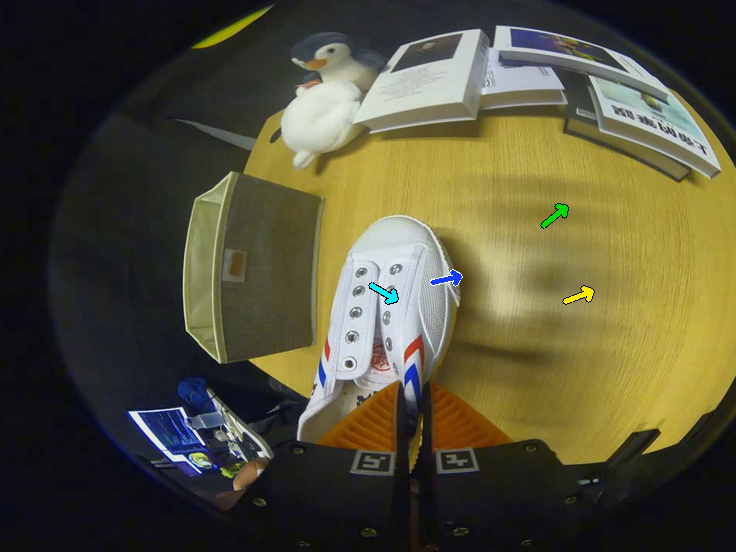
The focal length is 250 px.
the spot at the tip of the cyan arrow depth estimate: 14.6 cm
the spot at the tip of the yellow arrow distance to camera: 17.2 cm
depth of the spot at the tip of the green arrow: 19.0 cm
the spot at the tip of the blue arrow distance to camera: 26.2 cm
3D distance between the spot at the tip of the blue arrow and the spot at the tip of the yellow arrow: 14.6 cm
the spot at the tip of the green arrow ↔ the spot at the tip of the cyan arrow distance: 21.1 cm
